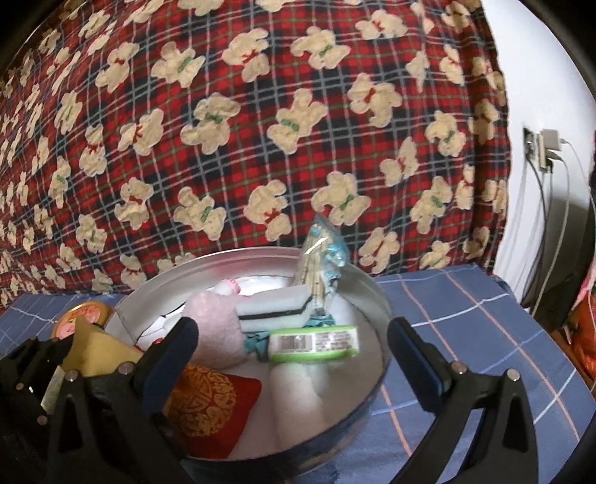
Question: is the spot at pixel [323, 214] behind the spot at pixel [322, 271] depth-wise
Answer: Yep

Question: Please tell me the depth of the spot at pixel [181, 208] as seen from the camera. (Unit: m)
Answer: 0.273 m

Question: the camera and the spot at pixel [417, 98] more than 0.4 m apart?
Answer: Nope

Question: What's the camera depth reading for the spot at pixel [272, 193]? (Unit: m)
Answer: 0.281 m

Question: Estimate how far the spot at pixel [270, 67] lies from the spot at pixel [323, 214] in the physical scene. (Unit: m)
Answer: 0.207 m

